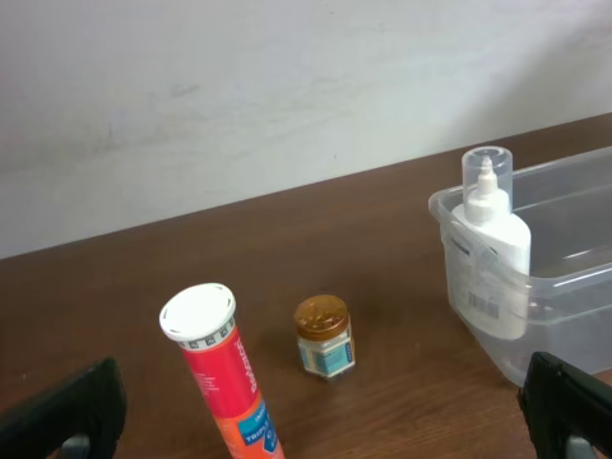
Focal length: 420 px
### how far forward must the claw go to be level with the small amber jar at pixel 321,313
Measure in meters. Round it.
Along the tool axis, the small amber jar at pixel 321,313 sits beyond the tool tip by 0.17 m.

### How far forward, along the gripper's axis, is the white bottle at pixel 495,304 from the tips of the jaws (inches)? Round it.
Counting only the direction the gripper points, the white bottle at pixel 495,304 is ahead of the jaw tips by 6 in.

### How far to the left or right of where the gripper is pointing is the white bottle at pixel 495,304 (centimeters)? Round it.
The left/right gap between the gripper fingers and the white bottle at pixel 495,304 measures 11 cm right.

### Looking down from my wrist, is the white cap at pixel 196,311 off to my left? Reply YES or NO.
YES

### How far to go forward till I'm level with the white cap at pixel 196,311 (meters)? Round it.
The white cap at pixel 196,311 lies ahead of the gripper tips, along the gripper axis, by 0.07 m.

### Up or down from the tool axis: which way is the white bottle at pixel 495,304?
To aim directly at the white bottle at pixel 495,304, the end effector must shift, in its own frame, down.

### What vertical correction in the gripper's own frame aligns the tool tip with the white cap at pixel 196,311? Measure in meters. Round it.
The up/down move of the end effector in its own frame that lines it up with the white cap at pixel 196,311 is 0.04 m down.

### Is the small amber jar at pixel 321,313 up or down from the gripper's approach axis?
To aim directly at the small amber jar at pixel 321,313, the end effector must shift, in its own frame, down.

